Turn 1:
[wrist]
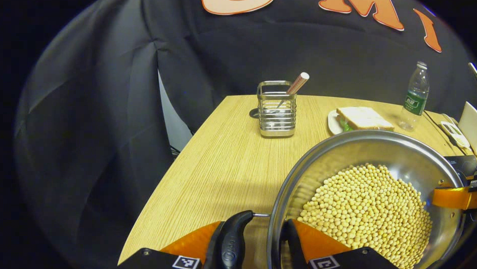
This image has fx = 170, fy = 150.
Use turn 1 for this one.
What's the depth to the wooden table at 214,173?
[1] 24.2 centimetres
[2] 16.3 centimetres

1

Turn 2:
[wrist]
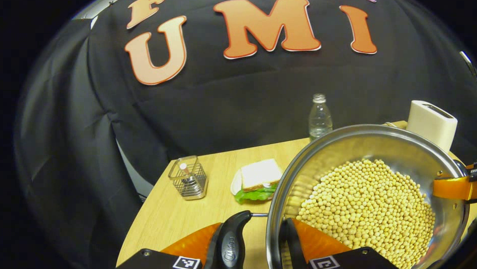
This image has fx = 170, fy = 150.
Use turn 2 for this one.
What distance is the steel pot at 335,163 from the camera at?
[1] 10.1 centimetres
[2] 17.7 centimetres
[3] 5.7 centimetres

2

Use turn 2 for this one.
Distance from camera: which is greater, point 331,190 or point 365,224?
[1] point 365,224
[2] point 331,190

2

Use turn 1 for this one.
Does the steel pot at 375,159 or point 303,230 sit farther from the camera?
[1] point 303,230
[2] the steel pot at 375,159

2

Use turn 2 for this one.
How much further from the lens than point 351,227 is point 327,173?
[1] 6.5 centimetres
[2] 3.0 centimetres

1

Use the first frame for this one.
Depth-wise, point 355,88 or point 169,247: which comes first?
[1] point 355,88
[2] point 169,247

2

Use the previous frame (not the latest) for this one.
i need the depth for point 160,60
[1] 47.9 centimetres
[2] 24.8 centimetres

1

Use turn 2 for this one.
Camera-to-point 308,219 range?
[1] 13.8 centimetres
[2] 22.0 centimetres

1

